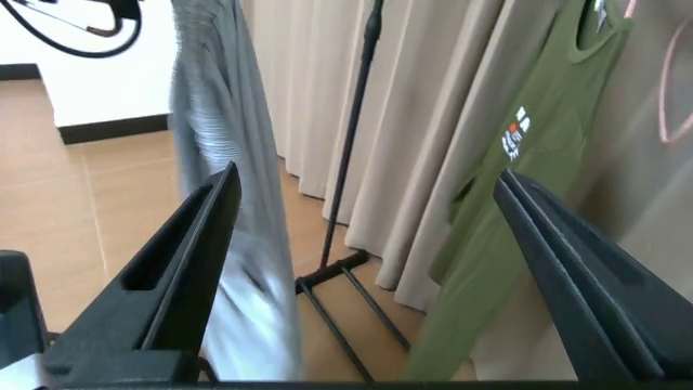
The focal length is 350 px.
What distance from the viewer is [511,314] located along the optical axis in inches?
32.47

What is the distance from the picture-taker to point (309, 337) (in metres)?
1.007

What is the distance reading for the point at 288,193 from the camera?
1.442 meters
